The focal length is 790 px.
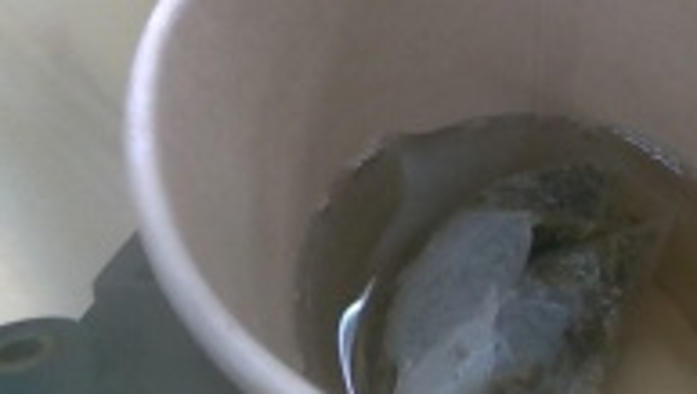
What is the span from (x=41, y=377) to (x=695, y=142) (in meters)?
0.094

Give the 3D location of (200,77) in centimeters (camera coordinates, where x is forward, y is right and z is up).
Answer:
(7.9, -1.4, 1.2)

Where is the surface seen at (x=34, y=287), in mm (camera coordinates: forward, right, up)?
(189, -69, -20)

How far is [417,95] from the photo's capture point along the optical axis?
124 millimetres

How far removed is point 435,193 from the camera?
0.441 feet

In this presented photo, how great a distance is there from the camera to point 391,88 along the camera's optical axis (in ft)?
0.388

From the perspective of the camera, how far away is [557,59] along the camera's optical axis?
0.402 feet

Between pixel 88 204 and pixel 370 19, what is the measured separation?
121 mm

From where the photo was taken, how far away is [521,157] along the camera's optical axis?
13.6cm

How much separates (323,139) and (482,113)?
3.7 centimetres

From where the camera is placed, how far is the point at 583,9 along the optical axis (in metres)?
0.110

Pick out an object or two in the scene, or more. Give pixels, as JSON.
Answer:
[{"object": "wet tea bag", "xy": [507, 309]}]

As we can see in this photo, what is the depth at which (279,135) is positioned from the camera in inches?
3.79

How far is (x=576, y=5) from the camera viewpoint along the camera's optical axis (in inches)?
4.34
